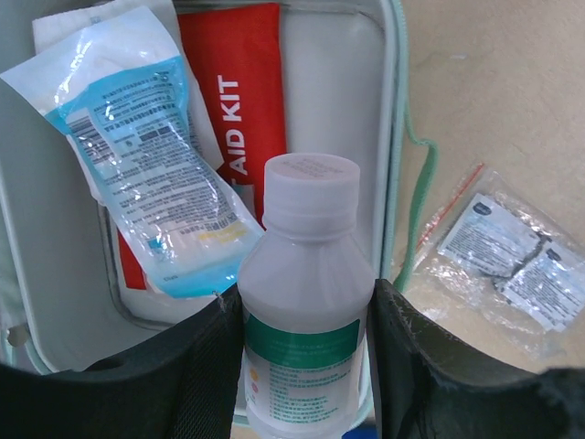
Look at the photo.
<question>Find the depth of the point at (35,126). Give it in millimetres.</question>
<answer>Approximately 253 millimetres.</answer>
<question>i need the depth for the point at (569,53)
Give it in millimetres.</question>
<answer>Somewhere near 210 millimetres.</answer>
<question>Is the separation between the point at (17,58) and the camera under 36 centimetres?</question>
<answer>Yes</answer>
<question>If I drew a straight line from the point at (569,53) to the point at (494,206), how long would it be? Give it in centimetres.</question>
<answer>roughly 9.7 centimetres</answer>
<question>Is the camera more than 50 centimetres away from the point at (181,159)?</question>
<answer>No</answer>
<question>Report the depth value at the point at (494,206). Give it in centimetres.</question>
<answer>I'd estimate 23.9 centimetres.</answer>
